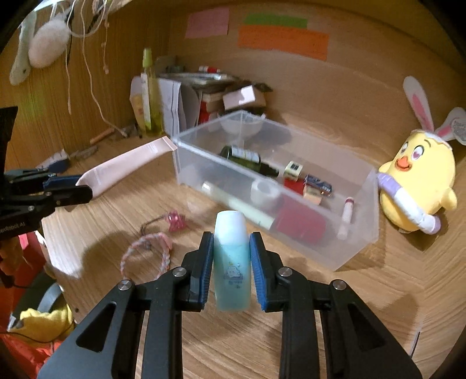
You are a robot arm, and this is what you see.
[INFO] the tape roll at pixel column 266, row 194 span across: 3 centimetres
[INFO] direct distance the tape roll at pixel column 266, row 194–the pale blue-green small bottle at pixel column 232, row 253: 8 centimetres
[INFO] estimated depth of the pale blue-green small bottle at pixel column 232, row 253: 11 centimetres
